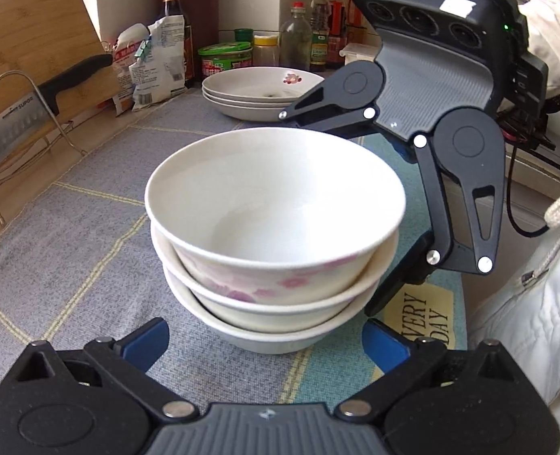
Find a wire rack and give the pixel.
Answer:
(12,140)

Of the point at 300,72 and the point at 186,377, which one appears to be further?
the point at 300,72

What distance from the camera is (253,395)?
0.14m

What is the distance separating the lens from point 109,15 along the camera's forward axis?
37.8 centimetres

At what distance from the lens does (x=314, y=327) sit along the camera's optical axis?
0.363ft

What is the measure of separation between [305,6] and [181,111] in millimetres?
419

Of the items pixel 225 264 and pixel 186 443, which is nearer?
pixel 186 443

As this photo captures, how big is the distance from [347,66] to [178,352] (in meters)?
0.21

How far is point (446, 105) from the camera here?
138 millimetres

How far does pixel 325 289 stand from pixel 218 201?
83 millimetres

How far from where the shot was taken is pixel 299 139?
0.16 m

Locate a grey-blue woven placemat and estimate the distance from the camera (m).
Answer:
(81,228), 0.220 m

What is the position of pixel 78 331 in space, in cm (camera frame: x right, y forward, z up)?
(-12.8, 15.2, -6.4)

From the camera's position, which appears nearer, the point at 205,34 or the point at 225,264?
the point at 225,264

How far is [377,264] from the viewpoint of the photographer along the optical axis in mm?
111

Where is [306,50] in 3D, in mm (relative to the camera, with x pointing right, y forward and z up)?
(58, 547, 367)

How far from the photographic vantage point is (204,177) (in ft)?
0.50

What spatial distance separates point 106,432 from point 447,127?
18.4 centimetres

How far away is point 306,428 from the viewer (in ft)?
0.16

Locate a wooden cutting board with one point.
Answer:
(20,43)
